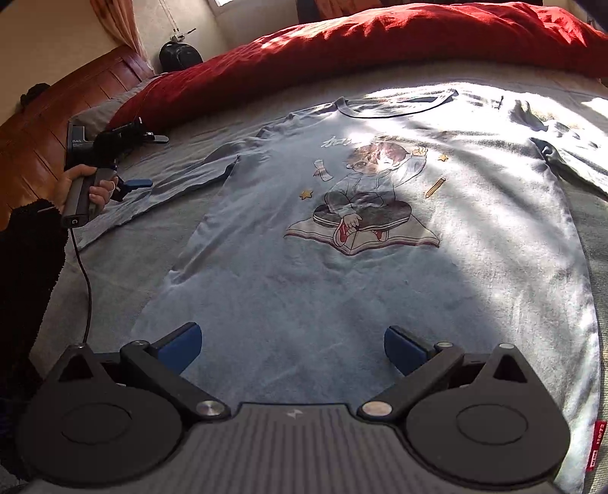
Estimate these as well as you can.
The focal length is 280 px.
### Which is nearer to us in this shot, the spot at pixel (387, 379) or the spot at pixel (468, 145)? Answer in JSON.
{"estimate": "spot at pixel (387, 379)"}

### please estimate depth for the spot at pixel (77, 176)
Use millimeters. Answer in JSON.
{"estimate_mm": 308}

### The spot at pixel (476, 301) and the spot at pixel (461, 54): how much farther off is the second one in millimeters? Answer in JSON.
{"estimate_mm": 280}

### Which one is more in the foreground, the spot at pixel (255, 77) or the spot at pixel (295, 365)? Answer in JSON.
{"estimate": "spot at pixel (295, 365)"}

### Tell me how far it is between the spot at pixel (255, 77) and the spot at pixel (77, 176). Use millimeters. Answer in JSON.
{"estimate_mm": 528}

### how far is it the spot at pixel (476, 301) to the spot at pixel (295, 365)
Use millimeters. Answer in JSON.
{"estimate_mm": 118}

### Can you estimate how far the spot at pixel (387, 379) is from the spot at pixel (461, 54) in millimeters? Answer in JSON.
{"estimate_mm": 684}

